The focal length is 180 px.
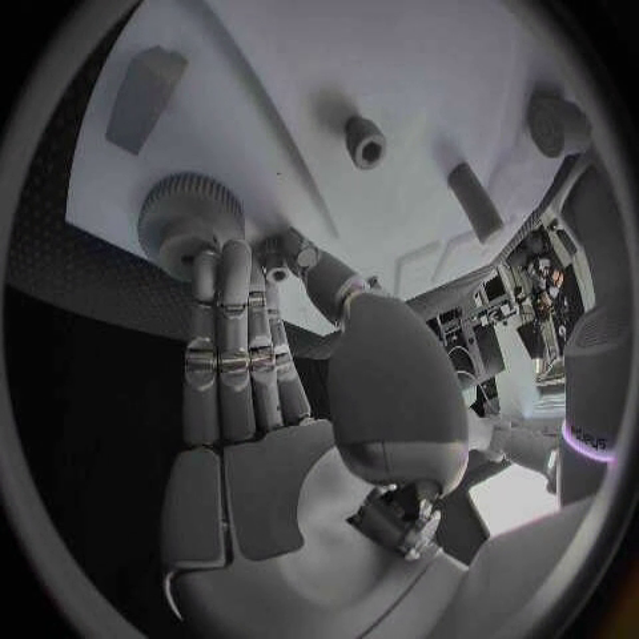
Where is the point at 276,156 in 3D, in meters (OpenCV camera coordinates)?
(-0.017, -0.060, 0.068)

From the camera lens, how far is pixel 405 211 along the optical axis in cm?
10.2

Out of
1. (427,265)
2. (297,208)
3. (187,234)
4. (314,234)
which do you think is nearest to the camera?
(187,234)

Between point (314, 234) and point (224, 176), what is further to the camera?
point (314, 234)

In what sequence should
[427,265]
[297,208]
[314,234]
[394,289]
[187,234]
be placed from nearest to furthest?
[187,234] < [297,208] < [314,234] < [427,265] < [394,289]

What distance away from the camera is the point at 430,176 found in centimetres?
7.6

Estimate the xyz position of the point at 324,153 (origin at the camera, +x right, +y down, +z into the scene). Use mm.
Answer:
(4, -53, 61)

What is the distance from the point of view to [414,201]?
0.09m

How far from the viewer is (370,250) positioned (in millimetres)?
152

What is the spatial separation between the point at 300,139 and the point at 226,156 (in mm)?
35

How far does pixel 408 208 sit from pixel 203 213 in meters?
0.12

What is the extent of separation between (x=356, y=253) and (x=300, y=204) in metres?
0.07

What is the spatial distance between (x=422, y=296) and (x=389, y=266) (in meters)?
0.20

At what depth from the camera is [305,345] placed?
0.45 meters

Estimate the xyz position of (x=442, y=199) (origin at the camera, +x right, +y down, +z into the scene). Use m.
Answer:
(0.088, -0.066, 0.094)

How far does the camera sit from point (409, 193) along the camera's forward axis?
3.45 inches

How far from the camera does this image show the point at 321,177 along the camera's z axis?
70 mm

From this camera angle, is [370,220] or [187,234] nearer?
[187,234]

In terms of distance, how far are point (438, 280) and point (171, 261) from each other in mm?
340

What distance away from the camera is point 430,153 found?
6.3 cm

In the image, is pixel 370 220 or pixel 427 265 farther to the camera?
pixel 427 265

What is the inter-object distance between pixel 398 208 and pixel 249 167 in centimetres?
8.9

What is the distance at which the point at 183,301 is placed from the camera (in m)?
0.15
